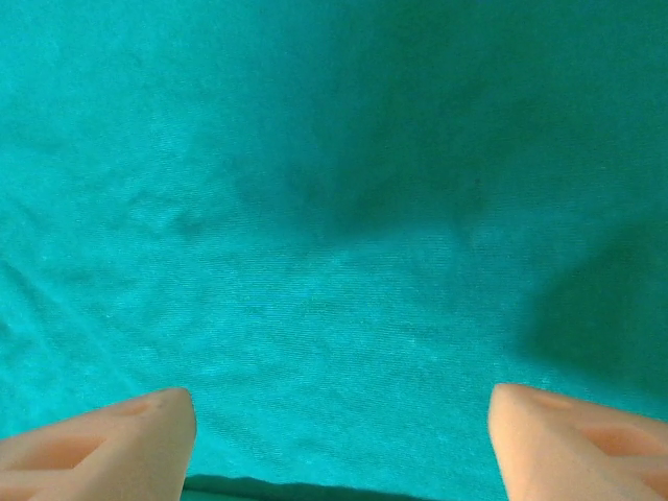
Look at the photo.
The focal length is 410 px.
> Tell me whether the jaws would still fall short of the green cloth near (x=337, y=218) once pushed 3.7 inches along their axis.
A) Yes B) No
B
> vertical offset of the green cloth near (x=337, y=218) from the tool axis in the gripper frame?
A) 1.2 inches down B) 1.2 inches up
B
